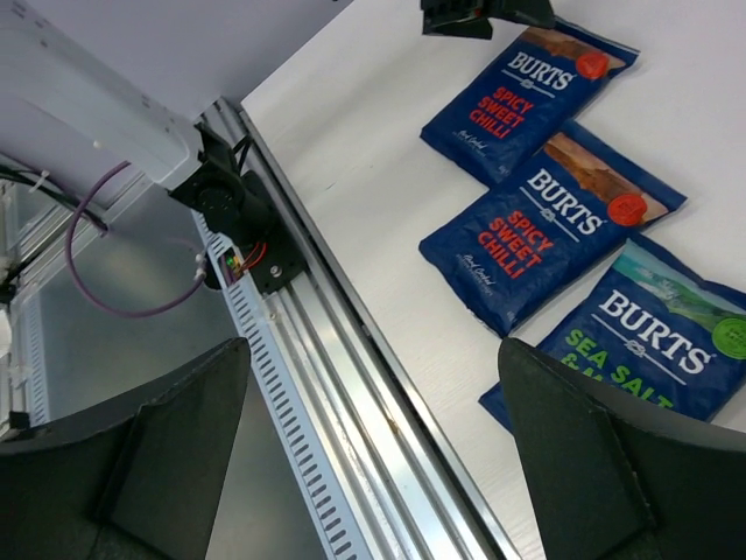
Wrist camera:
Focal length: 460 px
Operator: Could you tell me how far to the left or right the dark-blue crisp bag at (553,70) is from the fingers in mm?
Robot: 181 millimetres right
Operator: How far forward must the end effector still travel before its fingertips come level with the dark-blue crisp bag at (553,70) in mm?
Robot: 381 millimetres
